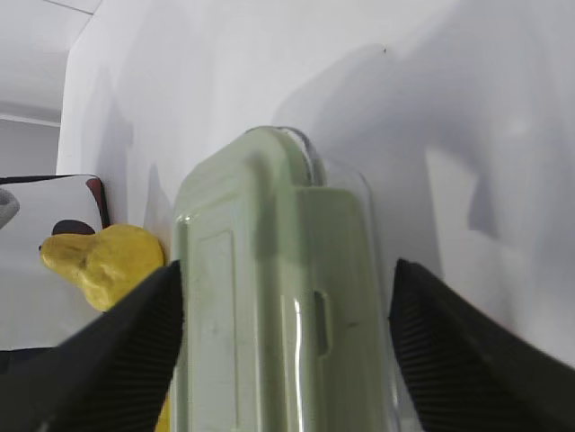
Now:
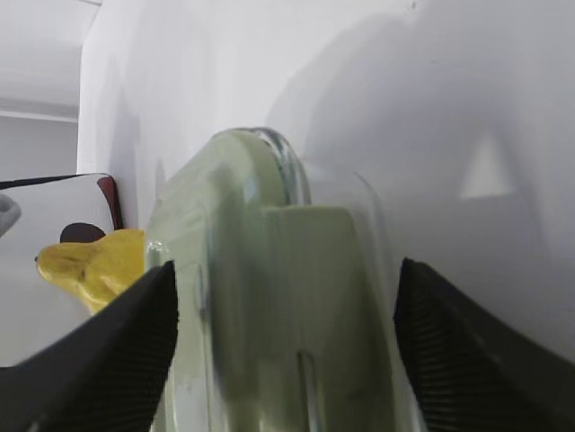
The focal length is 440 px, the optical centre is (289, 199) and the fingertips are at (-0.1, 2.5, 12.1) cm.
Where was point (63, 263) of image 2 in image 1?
[65, 251]
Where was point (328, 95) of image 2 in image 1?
[325, 108]
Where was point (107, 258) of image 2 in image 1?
[107, 248]
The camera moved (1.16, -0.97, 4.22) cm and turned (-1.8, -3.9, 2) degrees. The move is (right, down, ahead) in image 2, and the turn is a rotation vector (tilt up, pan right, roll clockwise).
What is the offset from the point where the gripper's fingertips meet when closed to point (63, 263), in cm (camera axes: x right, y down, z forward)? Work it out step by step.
Same point in image 1: (65, 251)
Lens distortion: small
With the camera's turn undone = (65, 251) rotated by (1.8, 3.9, -2) degrees = (104, 243)
Parallax in x = 104 - 63 = 41 px
Pixels from centre = 104 - 289 = -185 px
Depth = (focal length * move right - pixels from centre * move ahead) / parallax = (440 * 1.16 - (-185) * 4.22) / 41 = (510.4 - (-780.7)) / 41 = 1291.1 / 41 = 31.5 cm
Right of the camera: about -16.0 cm
Down from the camera: about 4.5 cm
Offset = (right, down, depth) - fingertips = (-16.0, 4.5, 31.5) - (-0.1, 2.5, 12.1) = (-15.9, 2.0, 19.4) cm
Between the fingers? no
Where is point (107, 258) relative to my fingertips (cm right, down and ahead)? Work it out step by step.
Same point in image 1: (107, 248)
Lens distortion: small
With the camera's turn undone = (107, 248) rotated by (1.8, 3.9, -2) degrees = (143, 239)
Parallax in x = 143 - 107 = 36 px
Pixels from centre = 143 - 289 = -146 px
Depth = (focal length * move right - pixels from centre * move ahead) / parallax = (440 * 1.16 - (-146) * 4.22) / 36 = (510.4 - (-616.12)) / 36 = 1126.52 / 36 = 31.3 cm
Right of the camera = (x - centre x) * depth / focal length = (107 - 289) * 31.3 / 440 = -12.9 cm
Down from the camera = (y - centre y) * depth / focal length = (258 - 199) * 31.3 / 440 = 4.2 cm
Offset = (right, down, depth) - fingertips = (-12.9, 4.2, 31.3) - (-0.1, 2.5, 12.1) = (-12.8, 1.7, 19.2) cm
Between the fingers? no
